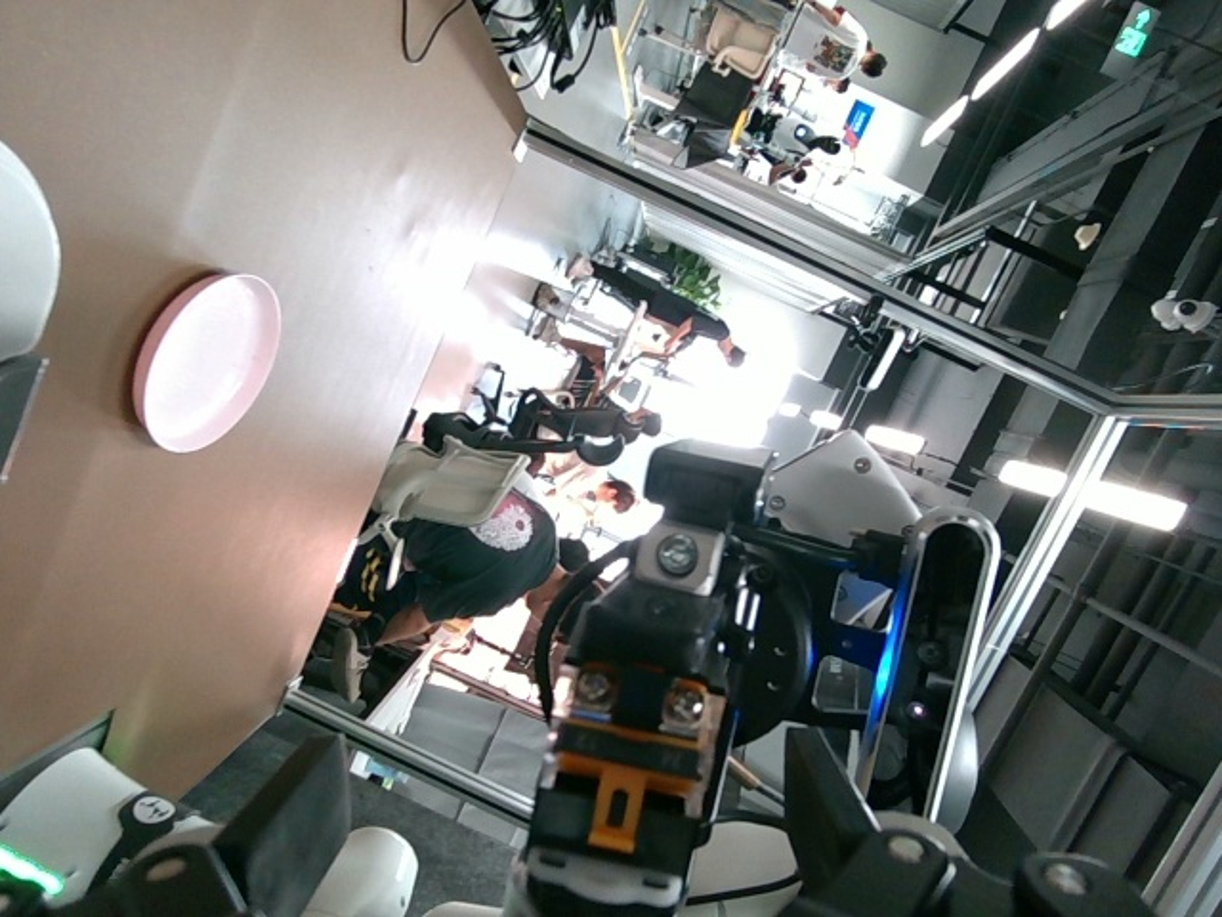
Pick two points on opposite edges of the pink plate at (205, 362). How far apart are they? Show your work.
Real size ≈ 18.3 cm
Opposite edges: (162, 445), (247, 276)
Size in pixels = sqrt((247 - 162)^2 + (445 - 276)^2) = 189 px
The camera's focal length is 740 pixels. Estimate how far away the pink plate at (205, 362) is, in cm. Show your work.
Depth = focal length * real size / size in pixels = 740 * 18.3 / 189 = 71.7 cm
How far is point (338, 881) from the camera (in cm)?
79.4
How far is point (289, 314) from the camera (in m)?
0.85
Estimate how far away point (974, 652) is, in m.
0.27
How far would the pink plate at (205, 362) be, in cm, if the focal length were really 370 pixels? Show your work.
Depth = focal length * real size / size in pixels = 370 * 18.3 / 189 = 35.8 cm
